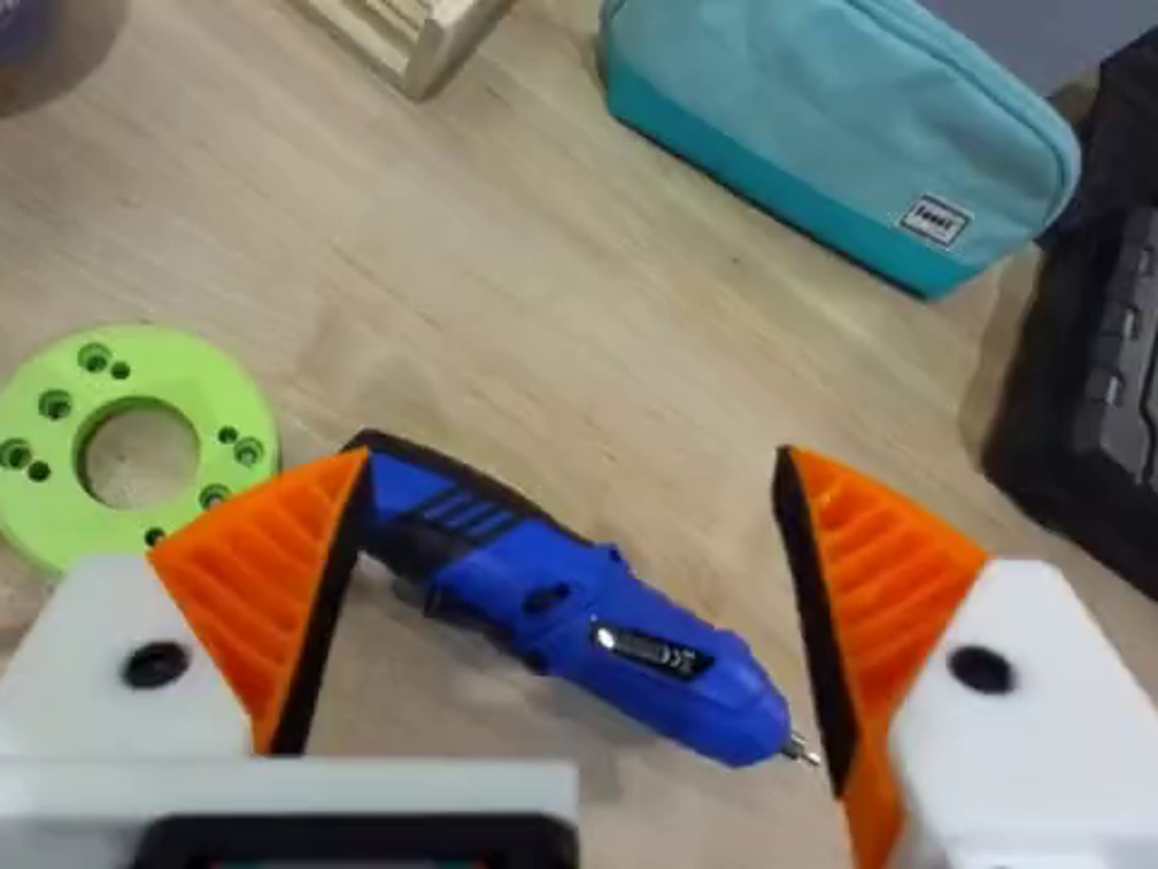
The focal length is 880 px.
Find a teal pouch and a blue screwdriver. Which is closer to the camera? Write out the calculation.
Teal pouch: pixel (833, 100), depth ≈ 37.8 cm
Blue screwdriver: pixel (510, 578), depth ≈ 30.8 cm
Comparison: 30.8 < 37.8
Answer: blue screwdriver
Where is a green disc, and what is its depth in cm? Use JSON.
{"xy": [114, 370], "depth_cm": 29.1}
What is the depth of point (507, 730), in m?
0.335
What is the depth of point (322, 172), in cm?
35.2
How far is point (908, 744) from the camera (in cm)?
11.0
